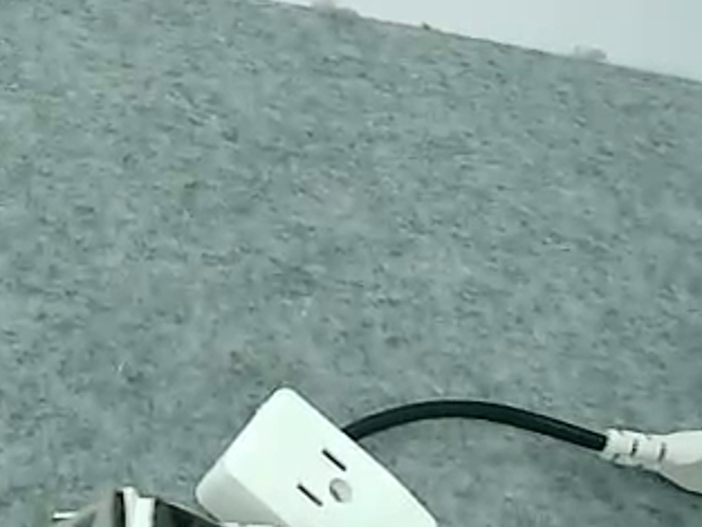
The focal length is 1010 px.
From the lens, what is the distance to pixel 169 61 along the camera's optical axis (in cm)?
37.7

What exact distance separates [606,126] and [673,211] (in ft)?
0.174

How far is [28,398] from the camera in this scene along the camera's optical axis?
0.242 meters

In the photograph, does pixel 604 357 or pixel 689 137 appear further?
pixel 689 137

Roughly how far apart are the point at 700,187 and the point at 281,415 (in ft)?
0.825

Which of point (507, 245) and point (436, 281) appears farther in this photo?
point (507, 245)

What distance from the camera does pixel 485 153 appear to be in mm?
391

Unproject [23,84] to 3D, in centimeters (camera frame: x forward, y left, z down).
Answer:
(34.0, 11.1, -6.1)

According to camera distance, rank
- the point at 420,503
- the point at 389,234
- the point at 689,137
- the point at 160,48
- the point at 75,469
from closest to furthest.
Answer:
1. the point at 75,469
2. the point at 420,503
3. the point at 389,234
4. the point at 160,48
5. the point at 689,137

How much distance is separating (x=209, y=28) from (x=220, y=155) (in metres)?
0.085

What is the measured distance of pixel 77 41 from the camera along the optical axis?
1.214 ft

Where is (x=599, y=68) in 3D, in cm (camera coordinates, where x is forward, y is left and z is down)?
(47.0, -10.8, -8.5)

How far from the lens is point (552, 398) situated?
29.9 centimetres

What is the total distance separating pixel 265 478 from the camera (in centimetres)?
21.3

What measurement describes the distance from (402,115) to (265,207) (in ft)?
0.295

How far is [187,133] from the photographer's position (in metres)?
0.346

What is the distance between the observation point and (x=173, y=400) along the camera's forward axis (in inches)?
10.06

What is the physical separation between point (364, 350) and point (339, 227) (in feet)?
0.179

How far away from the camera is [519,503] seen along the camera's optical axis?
0.265m

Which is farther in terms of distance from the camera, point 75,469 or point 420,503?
point 420,503

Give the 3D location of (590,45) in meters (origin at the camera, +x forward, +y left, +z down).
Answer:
(0.468, -0.104, -0.094)

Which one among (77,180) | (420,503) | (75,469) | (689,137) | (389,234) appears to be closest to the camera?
(75,469)
